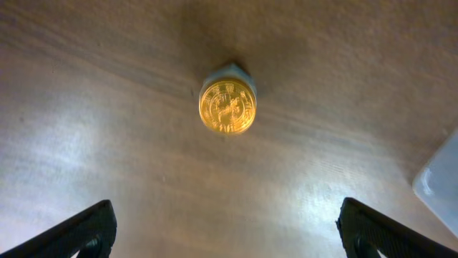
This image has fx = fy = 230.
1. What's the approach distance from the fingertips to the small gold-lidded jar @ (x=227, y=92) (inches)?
approx. 3.1 in
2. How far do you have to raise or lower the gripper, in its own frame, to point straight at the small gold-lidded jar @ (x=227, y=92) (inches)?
1.0 in up
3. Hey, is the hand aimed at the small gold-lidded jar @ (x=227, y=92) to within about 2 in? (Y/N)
Y
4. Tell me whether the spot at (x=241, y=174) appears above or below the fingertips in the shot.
above
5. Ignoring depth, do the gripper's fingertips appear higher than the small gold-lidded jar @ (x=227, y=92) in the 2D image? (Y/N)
N
